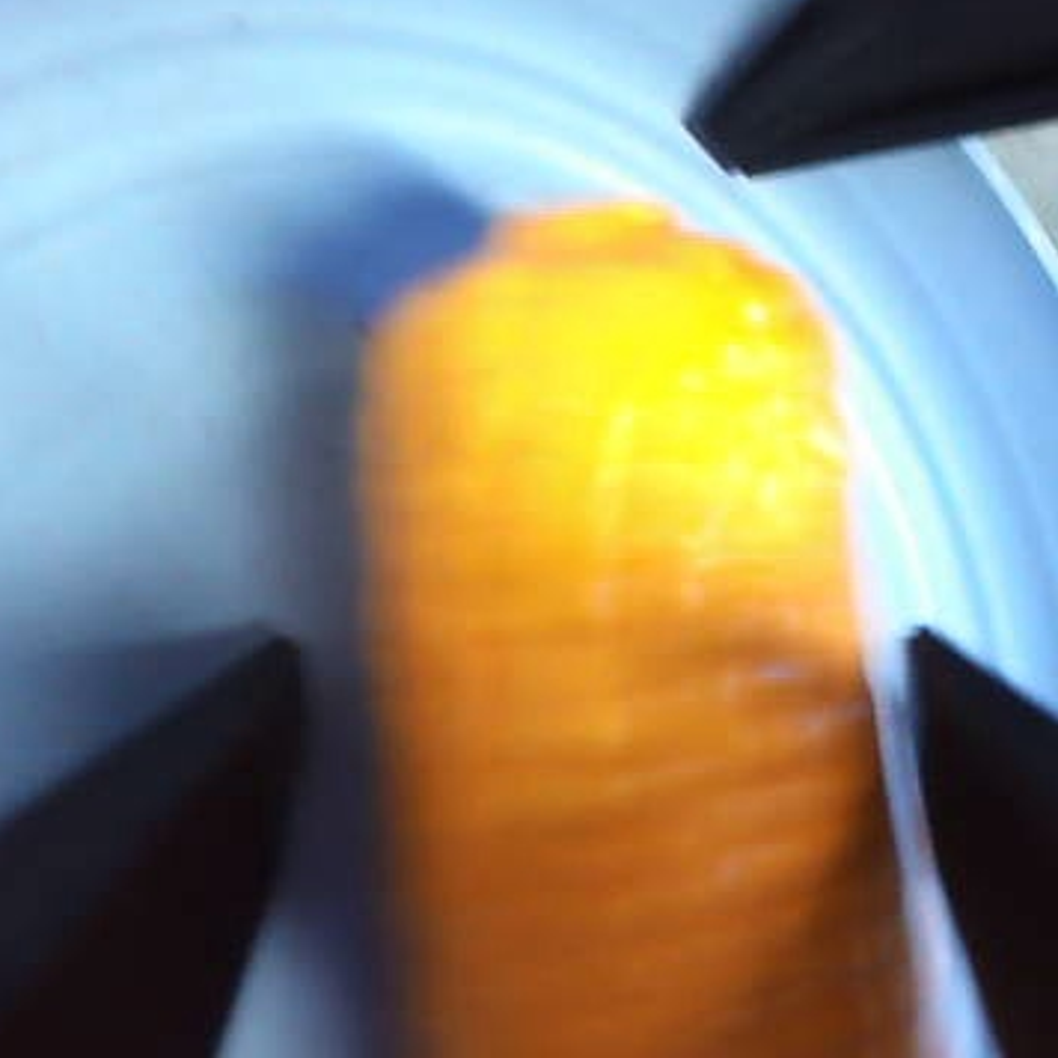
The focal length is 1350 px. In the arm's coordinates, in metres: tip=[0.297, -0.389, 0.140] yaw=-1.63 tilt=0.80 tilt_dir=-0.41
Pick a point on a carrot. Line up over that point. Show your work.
Carrot: pixel (640, 818)
Where the gripper would land: (619, 670)
Error right in the image ≈ -0.005 m
Error up in the image ≈ -0.013 m
Image right, in the arm's axes = (cos(yaw), sin(yaw)) = (cos(-1.63), sin(-1.63)) = (-0.059, -0.998)
Image up, in the arm's axes = (-sin(yaw), cos(yaw)) = (0.998, -0.059)
Move = error right × image right + error up × image up = -0.005 × (-0.059, -0.998) + (-0.013) × (0.998, -0.059) = (-0.013, 0.006) m
New position = tip + move = (0.297, -0.389) + (-0.013, 0.006) = (0.284, -0.383) m
Length of the move = √((-0.013)² + 0.006²) = 0.014 m
Lined up before the move (within 0.02 m)? 0.014 < 0.02, so yes
